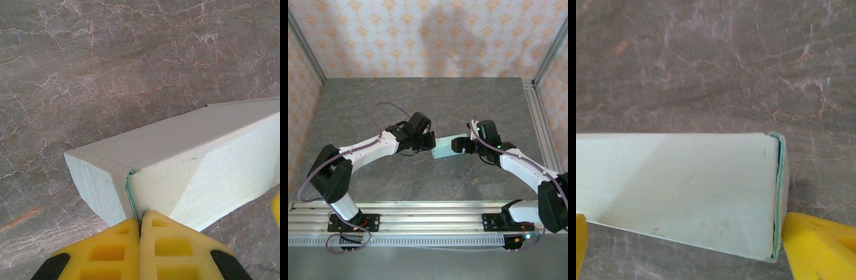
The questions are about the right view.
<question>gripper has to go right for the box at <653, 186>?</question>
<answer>no</answer>
